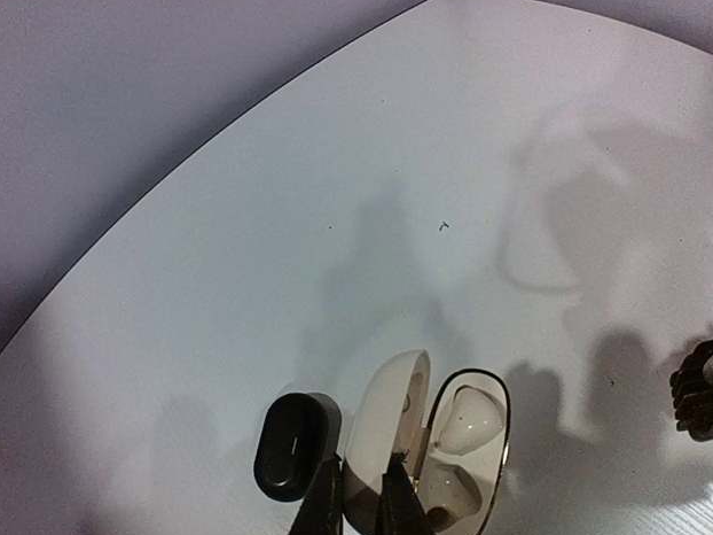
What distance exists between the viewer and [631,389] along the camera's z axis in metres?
0.19

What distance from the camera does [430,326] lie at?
0.25 metres

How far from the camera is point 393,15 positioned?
608 mm

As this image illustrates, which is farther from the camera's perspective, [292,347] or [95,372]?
[95,372]

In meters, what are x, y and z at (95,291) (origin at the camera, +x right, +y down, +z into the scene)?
(-0.289, 0.026, 0.370)

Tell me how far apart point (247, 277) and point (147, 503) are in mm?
200

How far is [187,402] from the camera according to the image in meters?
0.27

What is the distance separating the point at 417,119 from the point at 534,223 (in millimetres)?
173

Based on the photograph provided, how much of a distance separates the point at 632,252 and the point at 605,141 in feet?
0.42

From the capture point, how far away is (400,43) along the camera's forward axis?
501 mm

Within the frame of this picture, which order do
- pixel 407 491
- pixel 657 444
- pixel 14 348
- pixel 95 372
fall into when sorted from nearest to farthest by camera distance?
1. pixel 407 491
2. pixel 657 444
3. pixel 95 372
4. pixel 14 348

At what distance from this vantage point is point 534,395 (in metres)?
0.21

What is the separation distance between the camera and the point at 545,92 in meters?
0.36

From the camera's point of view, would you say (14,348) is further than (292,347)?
Yes

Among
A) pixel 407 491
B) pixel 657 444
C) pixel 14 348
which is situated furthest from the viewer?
pixel 14 348

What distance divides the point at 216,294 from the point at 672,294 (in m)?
0.35

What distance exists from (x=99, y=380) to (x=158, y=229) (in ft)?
0.58

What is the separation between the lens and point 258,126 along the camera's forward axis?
0.46 meters

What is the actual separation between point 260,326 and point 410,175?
181 mm

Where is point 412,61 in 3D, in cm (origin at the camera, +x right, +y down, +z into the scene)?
(7.4, -26.7, 46.1)

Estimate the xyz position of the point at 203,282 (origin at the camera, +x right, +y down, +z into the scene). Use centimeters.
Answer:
(-13.5, 1.4, 32.9)

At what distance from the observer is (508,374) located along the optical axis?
22.0cm

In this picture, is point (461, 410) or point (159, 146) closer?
point (461, 410)
